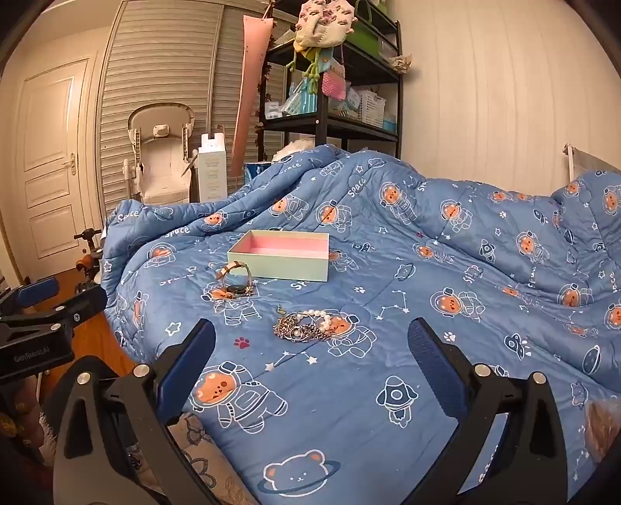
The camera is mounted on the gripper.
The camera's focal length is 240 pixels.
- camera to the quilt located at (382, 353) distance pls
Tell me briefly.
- About 28.9 cm from the camera.
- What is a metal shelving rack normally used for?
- It is normally used for storing and organizing things.
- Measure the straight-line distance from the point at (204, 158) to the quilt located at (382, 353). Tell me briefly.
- 87.7 cm or so.
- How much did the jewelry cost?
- I can't tell from the photo how much the jewelry cost.
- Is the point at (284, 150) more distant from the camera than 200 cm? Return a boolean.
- False
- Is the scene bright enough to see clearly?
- Yes, the room is well lit and the main objects are easy to see.
